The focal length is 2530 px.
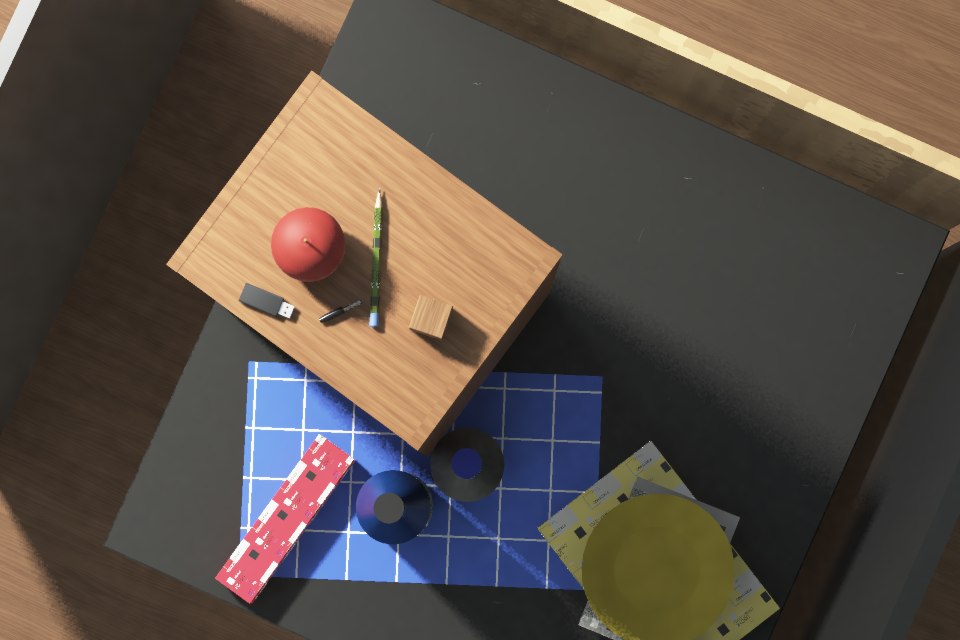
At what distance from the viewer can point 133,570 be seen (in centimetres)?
349.1

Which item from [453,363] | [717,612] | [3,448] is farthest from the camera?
[3,448]

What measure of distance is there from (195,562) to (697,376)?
587mm

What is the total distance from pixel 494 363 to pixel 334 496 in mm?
247

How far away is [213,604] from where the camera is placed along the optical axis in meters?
3.488

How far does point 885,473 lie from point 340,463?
1.913 ft

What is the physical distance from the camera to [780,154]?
2.888m

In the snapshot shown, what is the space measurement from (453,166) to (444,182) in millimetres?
464

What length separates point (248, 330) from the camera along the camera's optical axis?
109.61 inches

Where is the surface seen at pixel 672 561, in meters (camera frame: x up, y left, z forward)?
(-0.259, -0.207, 2.715)

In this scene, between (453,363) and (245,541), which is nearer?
(453,363)

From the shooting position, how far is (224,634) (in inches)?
137.22

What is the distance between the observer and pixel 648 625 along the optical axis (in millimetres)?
2704

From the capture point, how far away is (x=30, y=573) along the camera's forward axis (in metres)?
3.491

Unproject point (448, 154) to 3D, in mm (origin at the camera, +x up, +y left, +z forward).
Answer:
(183, 35, 2797)

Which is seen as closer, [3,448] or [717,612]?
[717,612]

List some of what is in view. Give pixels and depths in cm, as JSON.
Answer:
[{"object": "bottle", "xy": [394, 507], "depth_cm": 247.0}, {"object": "USB stick", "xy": [265, 301], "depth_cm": 231.9}]

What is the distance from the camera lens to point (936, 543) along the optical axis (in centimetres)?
227.3
